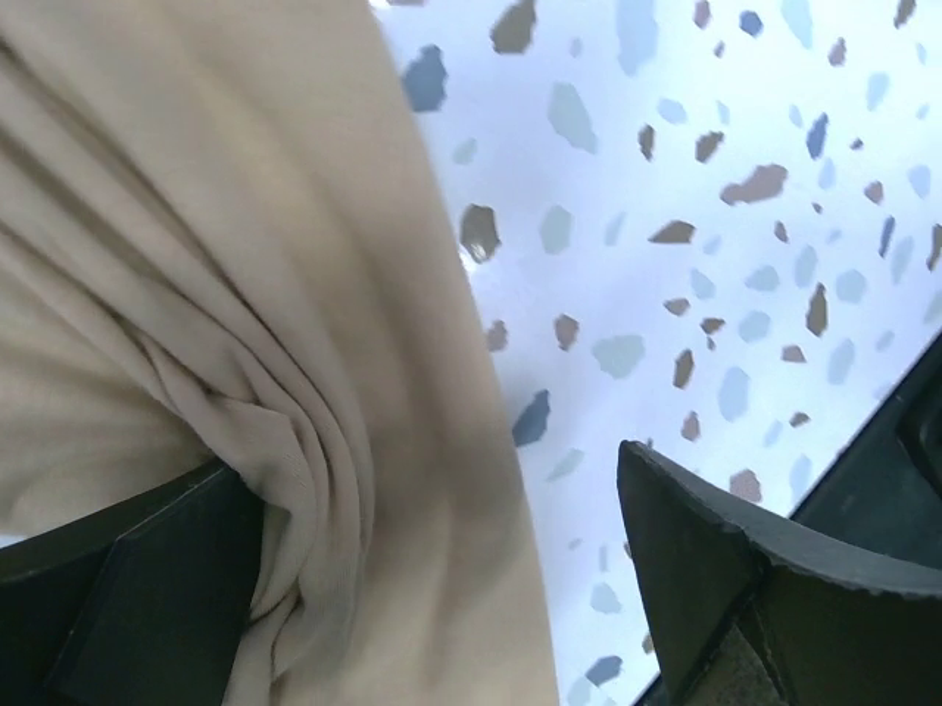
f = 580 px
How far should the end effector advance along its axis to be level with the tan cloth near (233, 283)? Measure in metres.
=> 0.023 metres.
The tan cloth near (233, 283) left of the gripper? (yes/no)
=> Yes.
